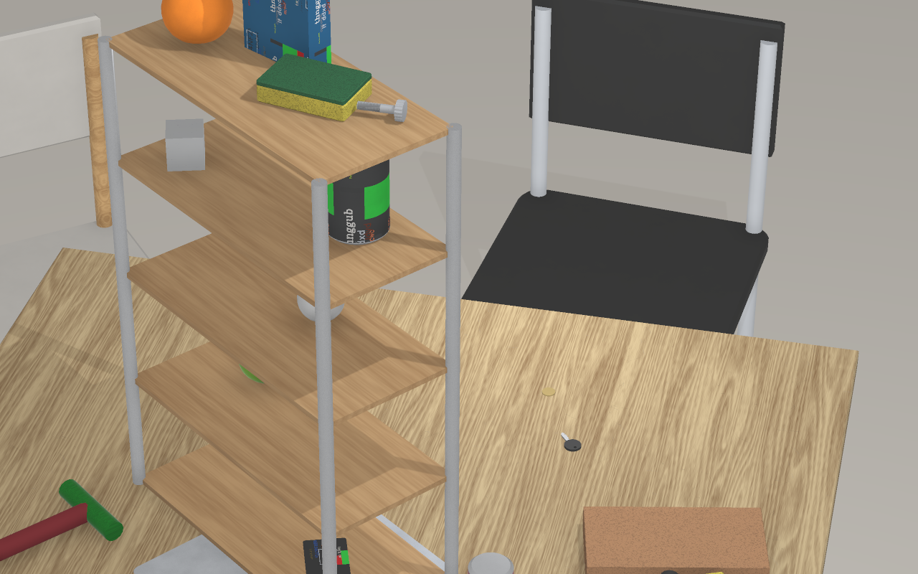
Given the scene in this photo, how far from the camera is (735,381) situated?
11.580 ft

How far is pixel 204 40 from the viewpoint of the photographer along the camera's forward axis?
116.23 inches

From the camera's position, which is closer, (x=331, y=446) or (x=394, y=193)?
(x=331, y=446)

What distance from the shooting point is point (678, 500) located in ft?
10.867

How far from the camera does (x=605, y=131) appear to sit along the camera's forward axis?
18.360 feet

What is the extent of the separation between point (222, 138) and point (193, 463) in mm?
478

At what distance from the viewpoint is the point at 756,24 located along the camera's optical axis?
420.4cm

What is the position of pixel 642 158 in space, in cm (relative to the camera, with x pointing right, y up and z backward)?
(38.9, 27.0, -550.2)

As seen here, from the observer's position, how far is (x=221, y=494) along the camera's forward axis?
3304mm

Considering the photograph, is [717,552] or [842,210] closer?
[717,552]

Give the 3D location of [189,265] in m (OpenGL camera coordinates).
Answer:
(-0.328, 0.027, -3.169)

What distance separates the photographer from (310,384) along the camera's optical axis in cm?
296.5

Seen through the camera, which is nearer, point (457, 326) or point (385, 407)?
point (457, 326)

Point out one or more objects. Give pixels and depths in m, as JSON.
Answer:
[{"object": "hammer", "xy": [64, 521], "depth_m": 3.235}, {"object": "bolt", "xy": [386, 108], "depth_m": 2.825}]

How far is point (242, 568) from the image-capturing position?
3.193 metres

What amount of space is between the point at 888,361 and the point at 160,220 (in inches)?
58.77

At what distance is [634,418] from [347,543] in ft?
1.511

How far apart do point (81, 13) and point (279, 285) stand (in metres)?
3.041
